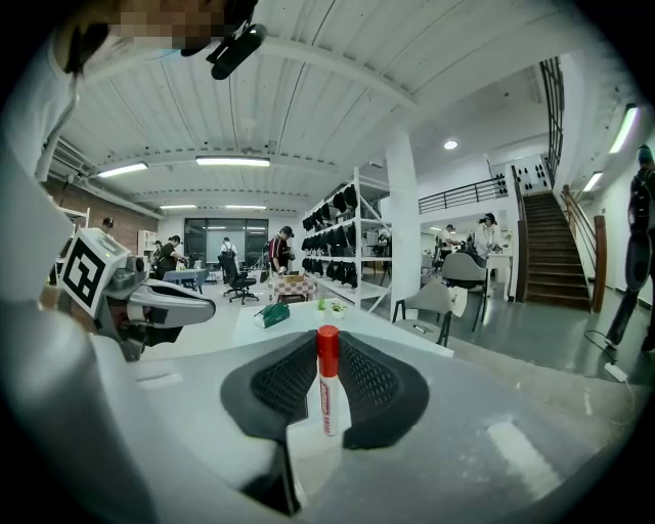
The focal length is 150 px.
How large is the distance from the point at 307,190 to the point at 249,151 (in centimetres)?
231.9

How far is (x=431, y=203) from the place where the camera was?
18.727ft

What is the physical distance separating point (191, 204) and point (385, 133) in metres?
5.226

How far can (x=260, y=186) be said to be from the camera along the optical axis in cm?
360.9

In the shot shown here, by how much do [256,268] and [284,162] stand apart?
320.2 cm

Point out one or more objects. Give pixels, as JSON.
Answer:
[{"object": "pen", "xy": [325, 388]}]

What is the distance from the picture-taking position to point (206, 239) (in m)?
4.085

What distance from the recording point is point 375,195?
1.878m

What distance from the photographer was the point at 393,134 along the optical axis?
1508 mm

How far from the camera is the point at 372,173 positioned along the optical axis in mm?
5668

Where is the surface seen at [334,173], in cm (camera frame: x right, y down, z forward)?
(12.9, -160.7, 279.1)

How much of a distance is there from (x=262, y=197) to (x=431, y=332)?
459.8 centimetres

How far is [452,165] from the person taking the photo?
14.606ft

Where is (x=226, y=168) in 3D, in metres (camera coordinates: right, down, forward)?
(-2.061, -1.799, 2.587)

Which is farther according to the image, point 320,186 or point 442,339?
point 320,186

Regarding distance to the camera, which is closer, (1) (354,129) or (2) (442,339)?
(2) (442,339)

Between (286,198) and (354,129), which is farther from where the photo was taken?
(286,198)

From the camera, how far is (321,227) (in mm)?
2782
